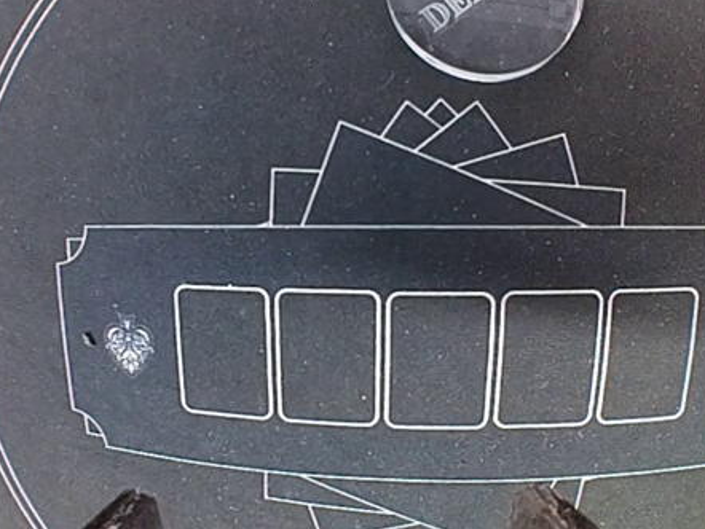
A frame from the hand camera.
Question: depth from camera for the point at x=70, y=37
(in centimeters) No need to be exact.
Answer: around 17 centimeters

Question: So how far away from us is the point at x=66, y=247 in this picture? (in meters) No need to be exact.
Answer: around 0.18 meters

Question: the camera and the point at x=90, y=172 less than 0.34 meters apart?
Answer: yes

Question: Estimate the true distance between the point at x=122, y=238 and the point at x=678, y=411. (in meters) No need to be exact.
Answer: around 0.20 meters

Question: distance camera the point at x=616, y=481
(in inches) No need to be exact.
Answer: around 7 inches

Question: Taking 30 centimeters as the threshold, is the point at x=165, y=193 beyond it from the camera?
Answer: no

